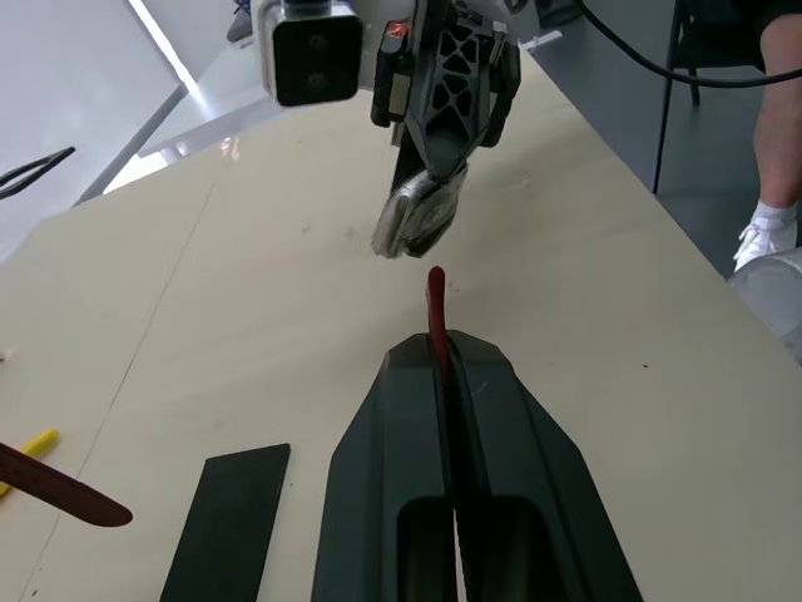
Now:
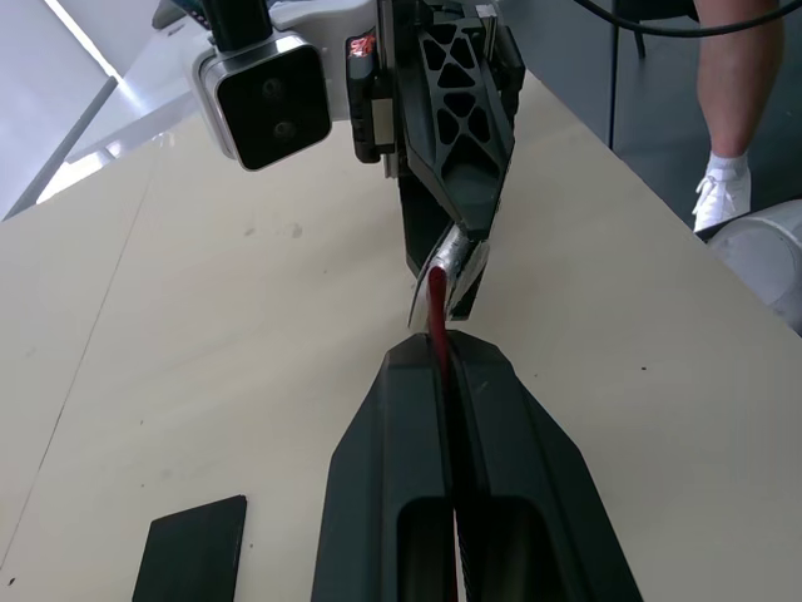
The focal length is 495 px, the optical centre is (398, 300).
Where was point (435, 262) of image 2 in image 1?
moved
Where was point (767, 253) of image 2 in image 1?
[783, 291]
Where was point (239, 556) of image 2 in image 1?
[280, 492]
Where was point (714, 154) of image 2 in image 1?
[762, 203]
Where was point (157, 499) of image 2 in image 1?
[210, 443]
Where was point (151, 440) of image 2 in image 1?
[207, 396]
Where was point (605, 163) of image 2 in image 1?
[634, 192]
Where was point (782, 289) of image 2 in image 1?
[794, 324]
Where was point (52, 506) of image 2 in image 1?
[117, 443]
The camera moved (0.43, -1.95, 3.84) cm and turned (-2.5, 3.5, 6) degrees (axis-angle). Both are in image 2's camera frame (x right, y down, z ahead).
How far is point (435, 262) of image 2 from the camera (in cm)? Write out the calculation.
In image 1: it moved, so can't triangulate
Estimated depth ≈ 11.7 cm
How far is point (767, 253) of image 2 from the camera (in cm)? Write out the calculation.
In image 1: (783, 291)
Lens distortion: too large to triangulate
Estimated depth ≈ 33.2 cm
